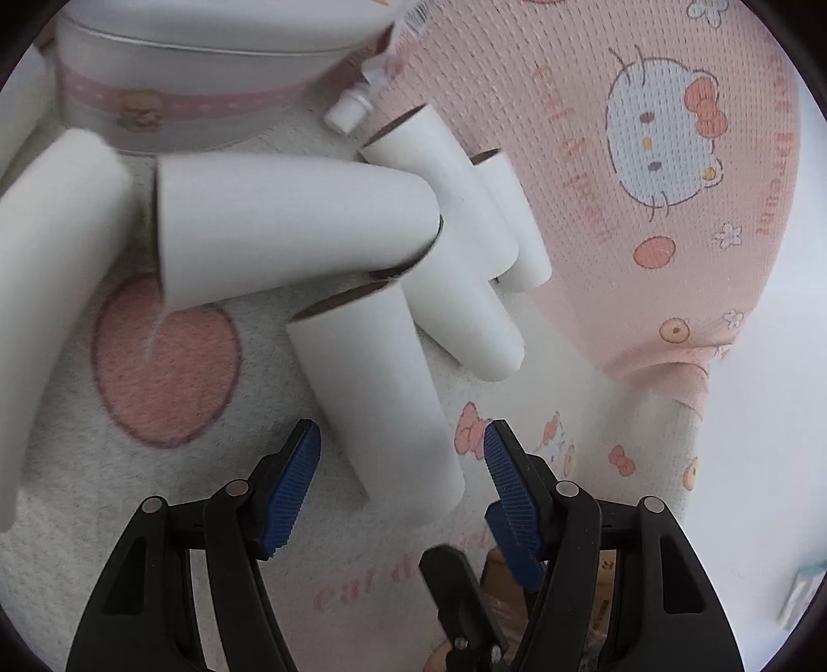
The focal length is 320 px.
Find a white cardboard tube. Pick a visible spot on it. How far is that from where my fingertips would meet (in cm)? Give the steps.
Where the fingertips would meet: pixel (407, 427), depth ≈ 13.1 cm
White cardboard tube: pixel (360, 355), depth ≈ 10.0 cm
Forward = object depth - fingertip depth = 10.0 - 13.1 = -3.1 cm
Right of the fingertips ≈ -1.5 cm
Down from the fingertips ≈ -3.1 cm
Straight-line distance = sqrt(forward^2 + right^2 + down^2) = sqrt((-3.1)^2 + (-1.5)^2 + (-3.1)^2) = 4.6 cm
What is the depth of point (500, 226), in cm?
15.6
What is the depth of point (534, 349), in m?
0.305
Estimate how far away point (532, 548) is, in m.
0.065
